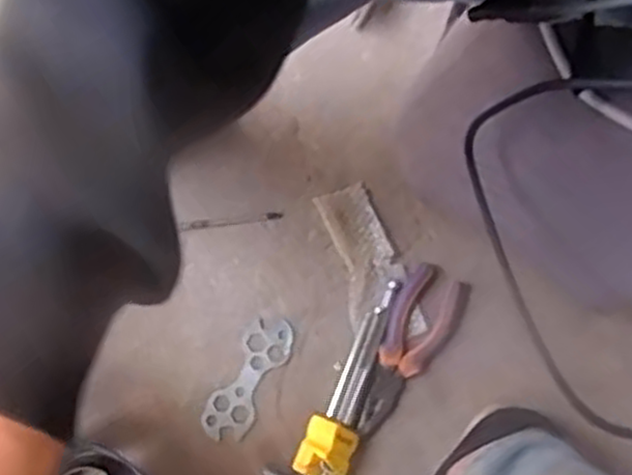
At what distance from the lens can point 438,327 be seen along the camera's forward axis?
0.768 metres

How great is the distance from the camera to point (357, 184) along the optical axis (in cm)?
78.6

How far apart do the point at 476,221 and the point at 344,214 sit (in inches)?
5.06

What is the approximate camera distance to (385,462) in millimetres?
744

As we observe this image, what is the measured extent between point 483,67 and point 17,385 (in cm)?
46.6

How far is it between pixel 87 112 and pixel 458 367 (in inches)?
25.26

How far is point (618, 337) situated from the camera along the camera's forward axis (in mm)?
805

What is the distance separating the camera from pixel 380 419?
2.449 feet

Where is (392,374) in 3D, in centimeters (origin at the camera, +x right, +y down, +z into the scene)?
(6.5, 12.7, 75.2)

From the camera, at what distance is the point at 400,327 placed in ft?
2.486

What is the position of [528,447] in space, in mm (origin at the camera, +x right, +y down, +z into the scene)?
(156, 159, 642)

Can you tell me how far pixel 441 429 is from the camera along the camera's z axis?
0.758 meters

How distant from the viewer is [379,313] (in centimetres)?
75.9

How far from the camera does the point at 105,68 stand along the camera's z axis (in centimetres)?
16.9

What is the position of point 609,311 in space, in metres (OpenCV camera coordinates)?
(0.275, 0.068, 0.813)
